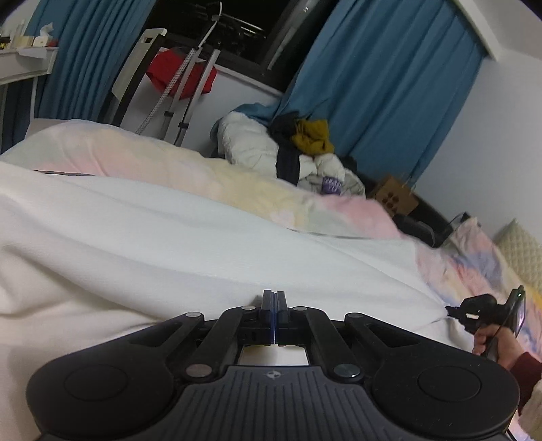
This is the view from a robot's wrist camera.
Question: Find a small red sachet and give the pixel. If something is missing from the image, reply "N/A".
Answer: N/A

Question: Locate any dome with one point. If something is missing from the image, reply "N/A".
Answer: N/A

Question: How far into the scene is the bedspread at (257,193), counting from the camera? If something is missing from the image, reply "N/A".
Answer: The camera is 50.1cm from the bedspread at (257,193).

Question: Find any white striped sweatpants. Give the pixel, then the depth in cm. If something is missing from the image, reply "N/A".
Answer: N/A

